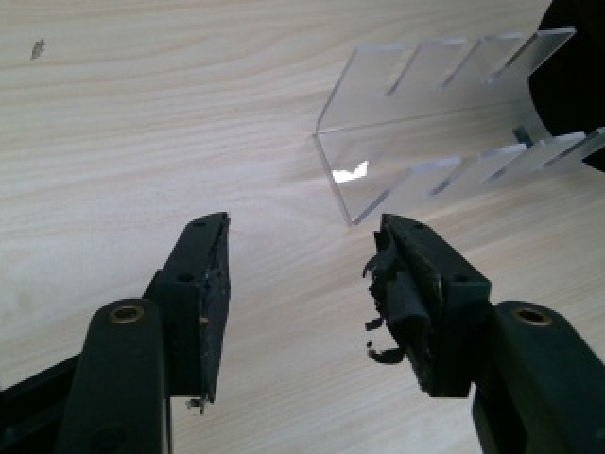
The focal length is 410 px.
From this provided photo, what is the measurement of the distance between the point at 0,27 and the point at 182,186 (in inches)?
5.75

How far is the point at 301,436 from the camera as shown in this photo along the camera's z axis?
190 mm

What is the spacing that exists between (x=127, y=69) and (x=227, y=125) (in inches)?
2.74

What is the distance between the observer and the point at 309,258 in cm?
22.4

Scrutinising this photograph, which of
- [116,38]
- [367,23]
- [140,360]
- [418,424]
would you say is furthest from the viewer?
[367,23]

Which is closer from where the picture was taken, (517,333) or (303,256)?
(517,333)

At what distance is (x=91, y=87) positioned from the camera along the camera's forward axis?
227mm

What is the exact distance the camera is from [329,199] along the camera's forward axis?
0.793 ft

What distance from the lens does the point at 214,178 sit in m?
0.227

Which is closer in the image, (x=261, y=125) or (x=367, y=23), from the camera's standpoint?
(x=261, y=125)

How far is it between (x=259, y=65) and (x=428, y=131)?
12.0 centimetres

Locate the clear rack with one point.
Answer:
(426,142)

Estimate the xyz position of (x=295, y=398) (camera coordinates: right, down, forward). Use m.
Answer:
(-0.003, 0.081, 0.195)

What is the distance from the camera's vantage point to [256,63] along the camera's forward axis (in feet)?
0.869

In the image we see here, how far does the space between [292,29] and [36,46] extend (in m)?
0.162

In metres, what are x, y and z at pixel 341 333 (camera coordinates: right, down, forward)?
(0.019, 0.055, 0.213)

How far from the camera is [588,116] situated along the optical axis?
0.251 meters

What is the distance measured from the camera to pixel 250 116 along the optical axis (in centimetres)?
24.9
